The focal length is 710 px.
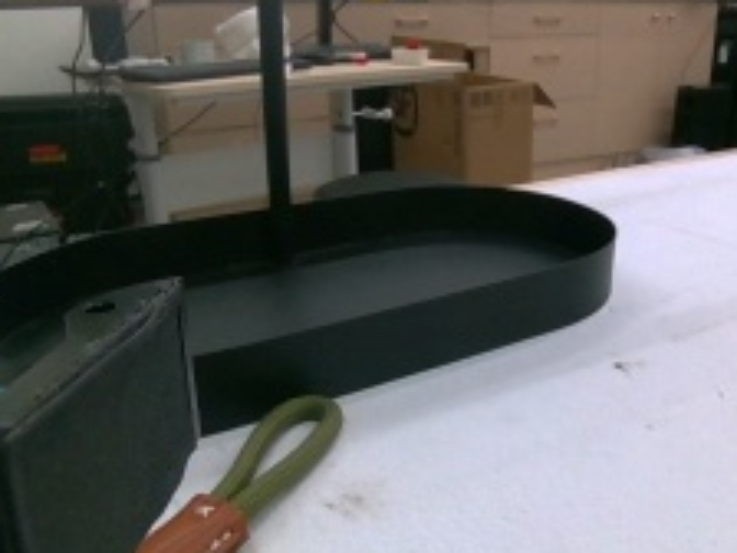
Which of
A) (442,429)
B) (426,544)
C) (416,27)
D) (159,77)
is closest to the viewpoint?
(426,544)

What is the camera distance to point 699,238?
0.433 metres

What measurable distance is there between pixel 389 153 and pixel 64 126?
1147mm

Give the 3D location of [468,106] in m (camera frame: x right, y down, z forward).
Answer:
(0.338, -0.565, 2.356)

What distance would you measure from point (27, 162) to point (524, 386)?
104.68 inches

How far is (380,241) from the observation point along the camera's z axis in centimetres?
42.1

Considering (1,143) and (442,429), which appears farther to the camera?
(1,143)

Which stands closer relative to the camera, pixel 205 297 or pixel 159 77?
pixel 205 297

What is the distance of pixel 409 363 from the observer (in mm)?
274

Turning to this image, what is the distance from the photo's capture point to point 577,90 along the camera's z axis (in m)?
3.187

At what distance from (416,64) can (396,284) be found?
1833 millimetres

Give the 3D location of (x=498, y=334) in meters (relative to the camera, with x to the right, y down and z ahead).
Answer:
(0.054, 0.024, 0.292)

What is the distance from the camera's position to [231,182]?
2219 millimetres

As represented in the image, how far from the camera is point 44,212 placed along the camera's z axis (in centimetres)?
179.4

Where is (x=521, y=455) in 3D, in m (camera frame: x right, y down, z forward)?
(0.049, 0.057, 0.223)

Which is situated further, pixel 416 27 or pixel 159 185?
pixel 416 27

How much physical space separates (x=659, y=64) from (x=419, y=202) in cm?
337.4

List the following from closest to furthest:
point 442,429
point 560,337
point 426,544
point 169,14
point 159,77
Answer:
1. point 426,544
2. point 442,429
3. point 560,337
4. point 159,77
5. point 169,14

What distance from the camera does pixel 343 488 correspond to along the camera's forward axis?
0.214m

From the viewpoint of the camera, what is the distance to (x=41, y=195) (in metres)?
2.626

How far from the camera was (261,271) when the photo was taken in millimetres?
386

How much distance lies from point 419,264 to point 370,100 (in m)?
2.281

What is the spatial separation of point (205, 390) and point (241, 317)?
96mm
